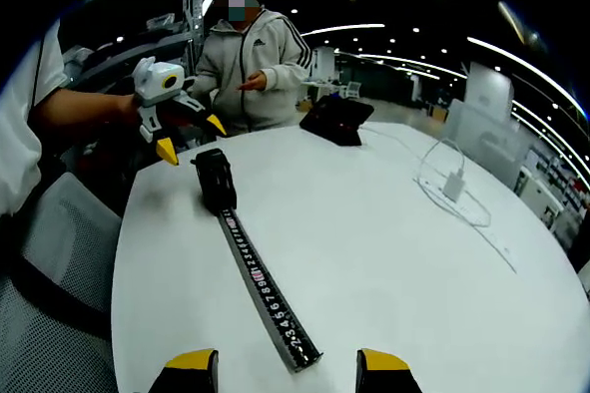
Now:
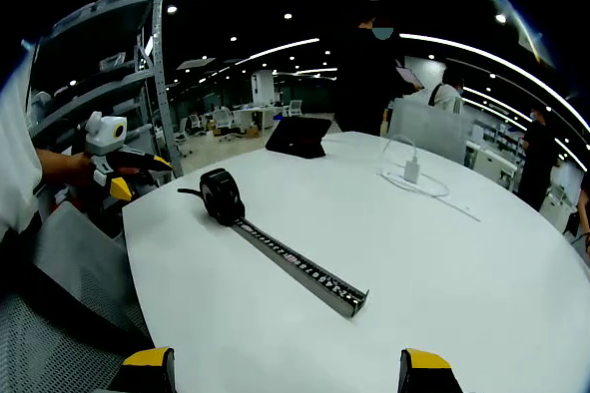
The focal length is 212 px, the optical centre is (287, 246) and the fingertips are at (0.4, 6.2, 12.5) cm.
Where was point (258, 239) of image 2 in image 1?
[234, 240]
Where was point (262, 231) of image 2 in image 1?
[244, 231]
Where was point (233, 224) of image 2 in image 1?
[219, 215]
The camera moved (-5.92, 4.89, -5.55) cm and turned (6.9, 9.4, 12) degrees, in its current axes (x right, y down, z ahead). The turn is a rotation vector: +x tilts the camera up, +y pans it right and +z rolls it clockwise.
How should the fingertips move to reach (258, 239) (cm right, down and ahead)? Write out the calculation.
In image 1: (234, 240)
Lens distortion: small
Corrected for the turn = (234, 240) rotated by (-6.9, -9.4, -12) degrees = (197, 282)
Shift in x = 197 - 258 = -61 px
Pixels from centre = 197 - 287 = -90 px
Depth = (focal length * move right - pixels from centre * move ahead) / shift = (212 * (-5.92) - (-90) * (-5.55)) / (-61) = (-1255.04 - 499.5) / (-61) = -1754.54 / (-61) = 28.8 cm
Right of the camera ~ -4.1 cm
Down from the camera ~ -1.0 cm
From the fingertips = (right, down, depth) - fingertips = (-4.1, -1.0, 28.8) - (0.4, 6.2, 12.5) = (-4.5, -7.2, 16.3) cm
Would the fingertips close on that exact spot? no
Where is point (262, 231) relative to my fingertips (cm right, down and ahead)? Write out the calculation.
In image 1: (244, 231)
Lens distortion: small
Corrected for the turn = (244, 231) rotated by (-6.9, -9.4, -12) degrees = (207, 270)
Shift in x = 207 - 262 = -55 px
Pixels from centre = 207 - 287 = -80 px
Depth = (focal length * move right - pixels from centre * move ahead) / shift = (212 * (-5.92) - (-80) * (-5.55)) / (-55) = (-1255.04 - 444) / (-55) = -1699.04 / (-55) = 30.9 cm
Right of the camera ~ -3.8 cm
Down from the camera ~ -2.2 cm
From the fingertips = (right, down, depth) - fingertips = (-3.8, -2.2, 30.9) - (0.4, 6.2, 12.5) = (-4.2, -8.4, 18.4) cm
Would the fingertips close on that exact spot? no
